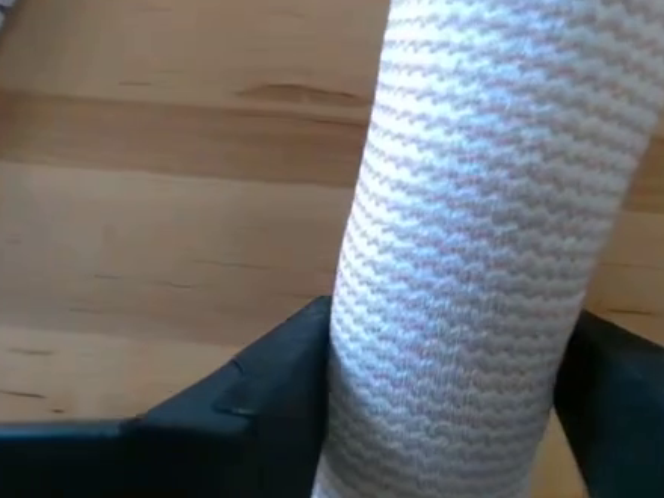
Figure out if the end effector must move up or down in its own image frame to point at the white crinkle-weave bandage roll at 512,184.
[A] up [B] down
A
what depth is the white crinkle-weave bandage roll at 512,184 at
[A] 144 millimetres [B] 73 millimetres [C] 284 millimetres [D] 561 millimetres
B
Could you work out how far sideways the hand must move to line up with the white crinkle-weave bandage roll at 512,184? No need to be exact.
Right by 6 millimetres.
